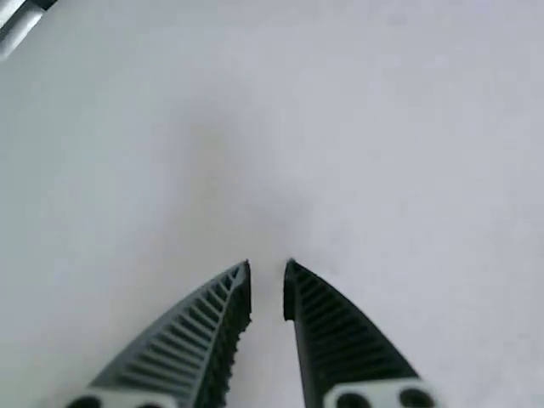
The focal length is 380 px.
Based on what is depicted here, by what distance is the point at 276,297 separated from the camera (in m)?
0.176

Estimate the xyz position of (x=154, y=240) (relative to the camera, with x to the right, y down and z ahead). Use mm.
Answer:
(-64, 20, 207)

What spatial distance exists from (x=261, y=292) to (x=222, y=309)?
71mm

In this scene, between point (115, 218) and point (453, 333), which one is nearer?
point (453, 333)

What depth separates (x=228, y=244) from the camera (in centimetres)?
19.4

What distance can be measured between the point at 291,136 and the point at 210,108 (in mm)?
59

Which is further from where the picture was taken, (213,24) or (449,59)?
(213,24)

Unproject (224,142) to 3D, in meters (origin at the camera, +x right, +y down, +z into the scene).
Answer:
(-0.028, -0.036, 0.222)

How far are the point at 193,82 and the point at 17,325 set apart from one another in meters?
0.175

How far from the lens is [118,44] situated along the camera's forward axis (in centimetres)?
28.7

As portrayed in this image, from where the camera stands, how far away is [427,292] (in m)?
0.159

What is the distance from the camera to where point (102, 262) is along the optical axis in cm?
21.1

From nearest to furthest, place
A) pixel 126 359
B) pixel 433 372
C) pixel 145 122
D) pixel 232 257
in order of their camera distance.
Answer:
pixel 126 359 → pixel 433 372 → pixel 232 257 → pixel 145 122

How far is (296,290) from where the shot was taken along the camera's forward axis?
0.120m

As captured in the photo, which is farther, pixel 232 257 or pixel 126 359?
pixel 232 257

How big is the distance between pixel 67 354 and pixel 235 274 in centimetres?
12.4

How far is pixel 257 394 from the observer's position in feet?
0.529

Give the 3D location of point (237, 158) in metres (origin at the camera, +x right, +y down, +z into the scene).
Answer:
(-0.020, -0.026, 0.215)

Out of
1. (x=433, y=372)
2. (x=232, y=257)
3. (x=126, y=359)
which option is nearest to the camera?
(x=126, y=359)

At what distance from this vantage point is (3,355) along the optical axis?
0.678ft

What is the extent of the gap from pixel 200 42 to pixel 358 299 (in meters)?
0.200

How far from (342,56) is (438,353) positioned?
16.5 centimetres

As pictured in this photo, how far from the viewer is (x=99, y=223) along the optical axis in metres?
0.223
